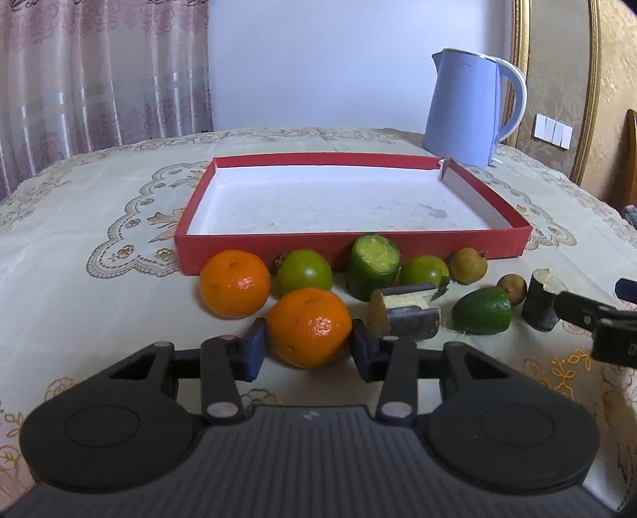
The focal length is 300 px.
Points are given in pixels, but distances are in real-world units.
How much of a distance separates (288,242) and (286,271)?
0.025m

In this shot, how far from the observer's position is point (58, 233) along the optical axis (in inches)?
9.99

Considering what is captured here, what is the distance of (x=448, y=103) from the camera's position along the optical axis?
0.473 metres

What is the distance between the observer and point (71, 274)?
0.200m

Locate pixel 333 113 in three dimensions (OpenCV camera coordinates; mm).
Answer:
(93, -565, 1116)

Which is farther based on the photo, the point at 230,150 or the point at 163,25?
the point at 163,25

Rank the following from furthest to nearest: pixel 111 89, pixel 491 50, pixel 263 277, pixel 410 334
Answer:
pixel 491 50 → pixel 111 89 → pixel 263 277 → pixel 410 334

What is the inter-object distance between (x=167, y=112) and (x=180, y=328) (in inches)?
46.16

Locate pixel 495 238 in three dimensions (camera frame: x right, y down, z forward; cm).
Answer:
(16.0, -1.3, 22.2)

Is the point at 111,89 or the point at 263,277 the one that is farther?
the point at 111,89

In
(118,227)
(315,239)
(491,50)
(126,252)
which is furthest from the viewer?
(491,50)

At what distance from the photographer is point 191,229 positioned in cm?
23.0

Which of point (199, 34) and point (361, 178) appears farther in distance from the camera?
point (199, 34)

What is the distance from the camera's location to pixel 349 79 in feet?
3.349

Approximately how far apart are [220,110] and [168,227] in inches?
45.26

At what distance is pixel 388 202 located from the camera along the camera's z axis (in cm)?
32.3

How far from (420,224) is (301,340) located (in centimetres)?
20.7

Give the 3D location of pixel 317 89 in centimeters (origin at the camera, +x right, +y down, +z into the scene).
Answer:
(3.0, -65.5, 107.1)

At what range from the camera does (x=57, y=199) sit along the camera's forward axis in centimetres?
33.2

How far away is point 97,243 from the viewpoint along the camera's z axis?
241 mm

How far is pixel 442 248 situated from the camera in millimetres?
219

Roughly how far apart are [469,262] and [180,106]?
1275 millimetres

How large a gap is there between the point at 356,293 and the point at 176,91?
123.5 cm
